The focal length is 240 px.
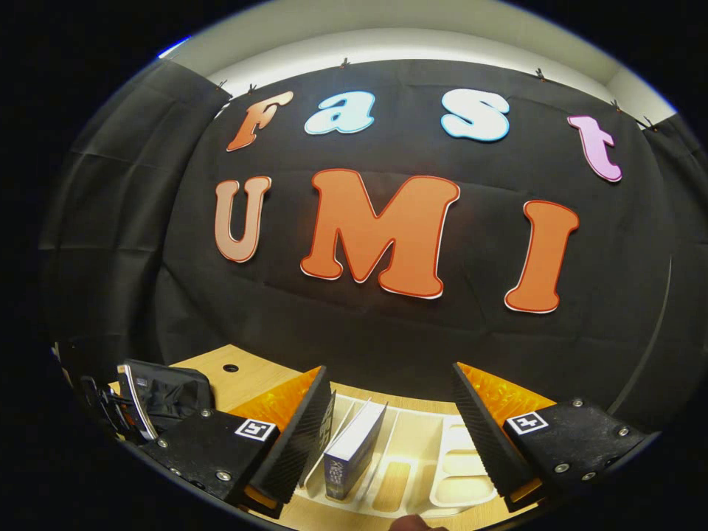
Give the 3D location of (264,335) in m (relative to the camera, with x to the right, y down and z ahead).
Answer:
(-0.298, 0.255, 0.706)

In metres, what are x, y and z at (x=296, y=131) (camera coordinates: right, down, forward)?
(-0.186, -0.451, 0.588)

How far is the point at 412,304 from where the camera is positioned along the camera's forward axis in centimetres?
50.8

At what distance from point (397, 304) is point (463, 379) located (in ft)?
1.358

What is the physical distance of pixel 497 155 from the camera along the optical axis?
39.9 centimetres

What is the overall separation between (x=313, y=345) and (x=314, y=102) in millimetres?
842

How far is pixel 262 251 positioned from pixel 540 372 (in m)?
0.866

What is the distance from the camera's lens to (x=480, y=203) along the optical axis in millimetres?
426

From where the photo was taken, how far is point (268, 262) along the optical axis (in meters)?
0.651

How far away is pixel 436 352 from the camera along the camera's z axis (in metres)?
0.509

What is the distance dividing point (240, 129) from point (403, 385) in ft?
3.731

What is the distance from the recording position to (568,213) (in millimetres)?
350

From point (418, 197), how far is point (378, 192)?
0.296ft

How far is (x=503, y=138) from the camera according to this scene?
1.268 feet

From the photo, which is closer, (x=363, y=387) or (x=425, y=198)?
(x=425, y=198)

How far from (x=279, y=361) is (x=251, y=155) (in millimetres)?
774

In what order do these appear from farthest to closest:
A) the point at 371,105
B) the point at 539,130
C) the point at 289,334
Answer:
1. the point at 289,334
2. the point at 371,105
3. the point at 539,130

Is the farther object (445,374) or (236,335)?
(236,335)

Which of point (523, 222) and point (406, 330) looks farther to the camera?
point (406, 330)

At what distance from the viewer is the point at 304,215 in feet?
1.911

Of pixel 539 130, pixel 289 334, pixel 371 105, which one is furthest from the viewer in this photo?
pixel 289 334

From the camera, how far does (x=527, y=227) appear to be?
1.293 feet

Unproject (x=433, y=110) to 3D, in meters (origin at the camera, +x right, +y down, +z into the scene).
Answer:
(0.179, -0.440, 0.441)
